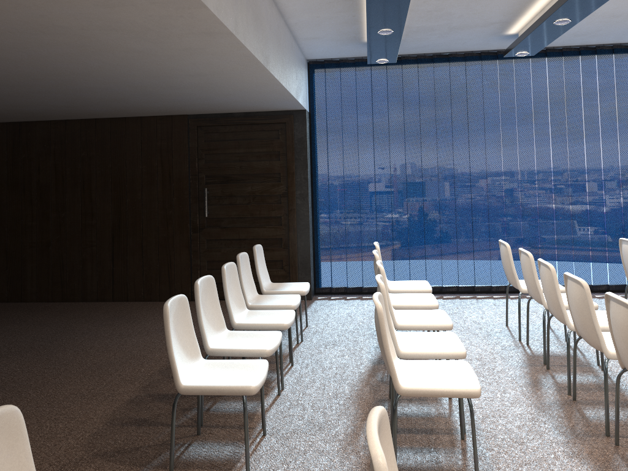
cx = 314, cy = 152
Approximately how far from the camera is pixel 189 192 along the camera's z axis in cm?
712

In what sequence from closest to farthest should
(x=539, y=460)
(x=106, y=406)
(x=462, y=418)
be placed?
(x=539, y=460) < (x=462, y=418) < (x=106, y=406)

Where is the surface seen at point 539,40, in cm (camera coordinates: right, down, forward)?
(233, -116, 556)

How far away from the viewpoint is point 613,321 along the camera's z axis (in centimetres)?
289

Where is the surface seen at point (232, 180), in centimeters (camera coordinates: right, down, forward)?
(-108, 37, 711)

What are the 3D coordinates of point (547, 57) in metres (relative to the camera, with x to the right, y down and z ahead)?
(3.00, -1.22, 6.91)

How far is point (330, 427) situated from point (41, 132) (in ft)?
19.2

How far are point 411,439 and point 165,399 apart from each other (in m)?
1.79

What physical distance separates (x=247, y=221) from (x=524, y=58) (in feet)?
13.7

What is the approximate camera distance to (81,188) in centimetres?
726

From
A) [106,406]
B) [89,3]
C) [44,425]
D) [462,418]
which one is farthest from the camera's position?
[106,406]

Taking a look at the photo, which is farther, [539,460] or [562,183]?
[562,183]

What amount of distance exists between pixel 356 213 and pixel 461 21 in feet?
9.28

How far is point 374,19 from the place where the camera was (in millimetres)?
4664

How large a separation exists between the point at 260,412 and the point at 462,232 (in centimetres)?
408

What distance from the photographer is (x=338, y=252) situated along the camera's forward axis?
710 centimetres

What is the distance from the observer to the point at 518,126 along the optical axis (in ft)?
22.7

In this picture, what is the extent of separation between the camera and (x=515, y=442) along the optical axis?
3.12 m

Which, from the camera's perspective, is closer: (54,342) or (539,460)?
(539,460)

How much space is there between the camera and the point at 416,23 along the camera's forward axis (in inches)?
222

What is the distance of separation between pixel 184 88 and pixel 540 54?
4594 millimetres

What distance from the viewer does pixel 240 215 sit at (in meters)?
7.05

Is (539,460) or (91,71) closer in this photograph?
(539,460)
